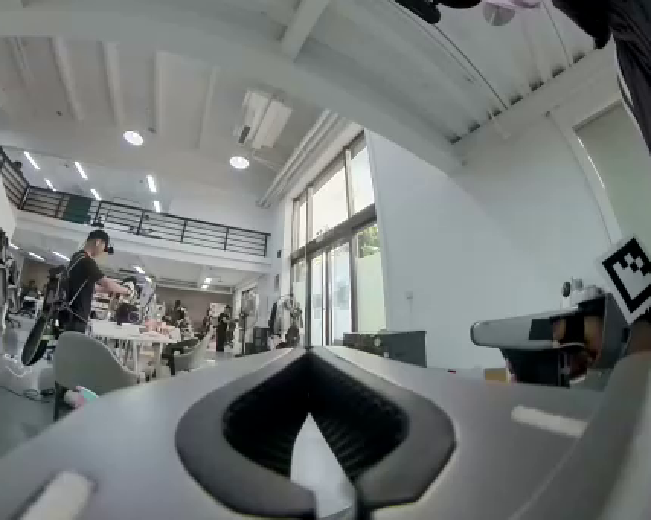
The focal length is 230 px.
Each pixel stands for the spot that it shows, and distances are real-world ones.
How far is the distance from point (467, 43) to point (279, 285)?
577.2 centimetres

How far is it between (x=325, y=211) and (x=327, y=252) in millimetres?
1015

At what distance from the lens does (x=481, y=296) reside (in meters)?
1.952

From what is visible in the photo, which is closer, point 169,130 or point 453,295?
point 453,295

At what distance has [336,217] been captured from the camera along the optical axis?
15.503ft

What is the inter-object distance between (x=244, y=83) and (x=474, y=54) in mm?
4460

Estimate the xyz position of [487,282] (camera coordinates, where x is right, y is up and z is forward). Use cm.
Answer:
(149.0, -23.7, 191.1)

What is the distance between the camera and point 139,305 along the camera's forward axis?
1.932 metres

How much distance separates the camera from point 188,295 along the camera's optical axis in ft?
22.924

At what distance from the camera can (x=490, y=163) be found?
72.89 inches

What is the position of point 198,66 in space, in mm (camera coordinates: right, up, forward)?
(-2582, 3941, 3357)

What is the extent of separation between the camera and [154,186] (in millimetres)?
5752

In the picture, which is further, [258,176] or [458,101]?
[258,176]

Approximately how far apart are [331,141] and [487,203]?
351.7 centimetres

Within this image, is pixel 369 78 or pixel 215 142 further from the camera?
pixel 215 142

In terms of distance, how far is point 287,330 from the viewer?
485.8cm

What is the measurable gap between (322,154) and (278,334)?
4186mm

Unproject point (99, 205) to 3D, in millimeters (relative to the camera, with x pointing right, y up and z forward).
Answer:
(-6166, 1355, 4560)

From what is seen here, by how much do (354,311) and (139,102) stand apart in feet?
22.489

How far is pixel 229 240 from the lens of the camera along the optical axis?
643.9cm

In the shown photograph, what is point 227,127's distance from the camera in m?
4.944

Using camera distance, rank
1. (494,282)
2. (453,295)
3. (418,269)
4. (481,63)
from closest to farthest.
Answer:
(481,63), (494,282), (453,295), (418,269)

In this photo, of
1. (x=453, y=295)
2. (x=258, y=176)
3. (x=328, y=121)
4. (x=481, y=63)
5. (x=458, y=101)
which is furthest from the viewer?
(x=258, y=176)
